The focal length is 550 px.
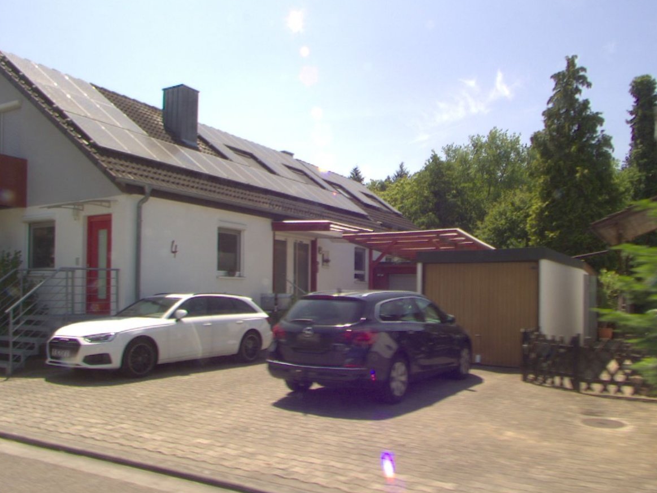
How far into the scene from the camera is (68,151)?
43.6 feet

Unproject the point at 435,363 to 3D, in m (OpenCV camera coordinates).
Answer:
(1.66, 1.73, 8.42)

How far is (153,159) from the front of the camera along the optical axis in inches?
539

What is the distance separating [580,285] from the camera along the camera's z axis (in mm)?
15002

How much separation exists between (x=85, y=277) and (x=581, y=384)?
10.5 m

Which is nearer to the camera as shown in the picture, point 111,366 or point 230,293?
point 111,366

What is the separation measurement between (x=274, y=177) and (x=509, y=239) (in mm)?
23575

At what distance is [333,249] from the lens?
19114 mm

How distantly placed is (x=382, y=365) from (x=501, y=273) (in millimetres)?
5552

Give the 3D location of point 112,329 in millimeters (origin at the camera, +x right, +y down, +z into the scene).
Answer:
(-3596, 1335, 9313)

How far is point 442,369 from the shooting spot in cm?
871

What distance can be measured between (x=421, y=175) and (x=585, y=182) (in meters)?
57.0

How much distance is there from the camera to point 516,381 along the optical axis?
9495 millimetres

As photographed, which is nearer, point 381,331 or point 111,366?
point 381,331

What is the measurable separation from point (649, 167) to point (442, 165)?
5214 cm

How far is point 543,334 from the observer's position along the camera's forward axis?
1092 centimetres

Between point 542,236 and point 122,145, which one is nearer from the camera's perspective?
point 122,145

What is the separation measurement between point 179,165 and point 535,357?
30.9ft

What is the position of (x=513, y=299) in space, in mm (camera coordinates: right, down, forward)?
(3865, 1073, 11403)

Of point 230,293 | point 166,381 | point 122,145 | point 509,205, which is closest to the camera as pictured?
point 166,381

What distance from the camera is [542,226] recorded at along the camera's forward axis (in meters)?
24.1

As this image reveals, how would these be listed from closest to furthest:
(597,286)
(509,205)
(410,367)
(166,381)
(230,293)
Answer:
(410,367) < (166,381) < (230,293) < (597,286) < (509,205)

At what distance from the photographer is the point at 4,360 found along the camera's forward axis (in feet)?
33.3
